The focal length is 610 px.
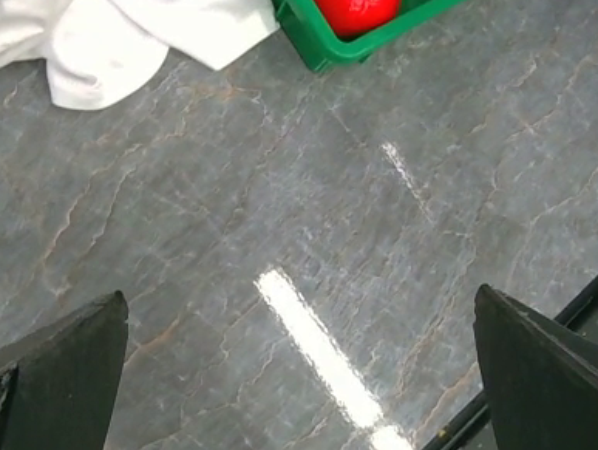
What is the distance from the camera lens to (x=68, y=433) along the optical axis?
112 mm

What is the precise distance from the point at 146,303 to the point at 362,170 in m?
0.19

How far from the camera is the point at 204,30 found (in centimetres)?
43.5

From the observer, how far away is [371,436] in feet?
1.42

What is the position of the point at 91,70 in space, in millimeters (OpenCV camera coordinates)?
(-136, -102, 401)

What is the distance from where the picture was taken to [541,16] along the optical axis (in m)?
0.56

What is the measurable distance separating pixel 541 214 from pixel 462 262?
93 mm

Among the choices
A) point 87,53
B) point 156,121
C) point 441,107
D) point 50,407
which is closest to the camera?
point 50,407

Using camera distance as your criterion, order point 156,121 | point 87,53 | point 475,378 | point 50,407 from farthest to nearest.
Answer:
1. point 475,378
2. point 156,121
3. point 87,53
4. point 50,407

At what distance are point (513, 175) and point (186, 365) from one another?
0.31m

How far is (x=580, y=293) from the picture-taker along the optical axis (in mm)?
514

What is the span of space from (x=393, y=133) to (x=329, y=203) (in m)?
0.08

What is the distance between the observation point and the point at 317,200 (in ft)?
1.49

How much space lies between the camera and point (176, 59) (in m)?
0.44

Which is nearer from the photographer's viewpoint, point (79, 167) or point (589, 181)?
point (79, 167)

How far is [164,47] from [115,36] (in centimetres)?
3.6

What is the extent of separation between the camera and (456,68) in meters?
0.52

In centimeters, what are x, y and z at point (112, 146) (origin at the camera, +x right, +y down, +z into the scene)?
(-12.8, -5.4, 41.6)

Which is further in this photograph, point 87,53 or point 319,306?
point 319,306

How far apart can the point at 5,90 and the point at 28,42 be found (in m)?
0.06

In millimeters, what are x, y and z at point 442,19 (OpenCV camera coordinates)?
(125, -178, 524)

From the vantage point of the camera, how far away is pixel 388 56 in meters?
0.50

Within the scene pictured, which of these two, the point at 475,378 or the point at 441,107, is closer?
the point at 475,378
